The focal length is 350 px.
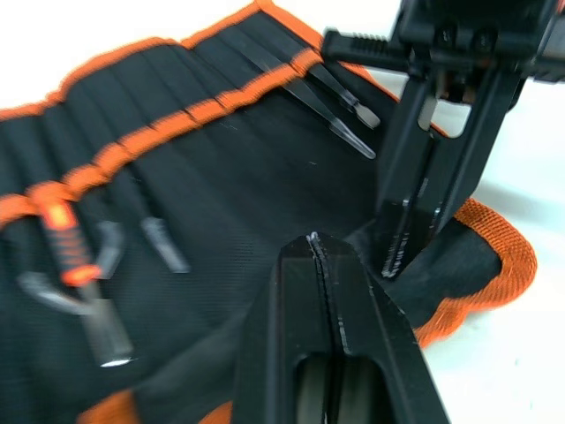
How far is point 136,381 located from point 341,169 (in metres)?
0.116

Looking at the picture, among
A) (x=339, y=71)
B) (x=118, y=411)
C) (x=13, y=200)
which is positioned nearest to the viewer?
(x=118, y=411)

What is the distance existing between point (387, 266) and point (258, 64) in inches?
5.31

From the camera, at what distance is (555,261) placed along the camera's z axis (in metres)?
0.129

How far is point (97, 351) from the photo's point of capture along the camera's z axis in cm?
11.8

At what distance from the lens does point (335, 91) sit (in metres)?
0.181

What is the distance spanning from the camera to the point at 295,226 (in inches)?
5.60

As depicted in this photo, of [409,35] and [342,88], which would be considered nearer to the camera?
[409,35]

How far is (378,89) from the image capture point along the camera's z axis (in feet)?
0.597

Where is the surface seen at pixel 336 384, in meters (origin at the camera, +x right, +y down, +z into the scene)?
(0.009, 0.030, 0.059)

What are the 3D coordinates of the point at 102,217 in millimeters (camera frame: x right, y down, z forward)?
(-76, 3, 147)

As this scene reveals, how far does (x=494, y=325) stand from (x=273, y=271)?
92 millimetres

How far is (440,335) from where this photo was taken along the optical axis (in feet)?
0.376

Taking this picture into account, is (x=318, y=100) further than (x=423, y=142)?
Yes

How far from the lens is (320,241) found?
0.290 feet

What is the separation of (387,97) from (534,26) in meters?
0.081

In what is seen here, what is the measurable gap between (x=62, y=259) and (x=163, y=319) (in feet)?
0.162

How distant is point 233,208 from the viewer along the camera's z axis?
145mm

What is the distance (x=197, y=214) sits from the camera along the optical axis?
0.144 m

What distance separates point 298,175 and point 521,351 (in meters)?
0.105

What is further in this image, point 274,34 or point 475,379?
point 274,34

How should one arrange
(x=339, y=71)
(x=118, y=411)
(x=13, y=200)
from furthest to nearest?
(x=339, y=71), (x=13, y=200), (x=118, y=411)

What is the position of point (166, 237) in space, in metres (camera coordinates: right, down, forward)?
(-0.047, 0.011, 0.141)
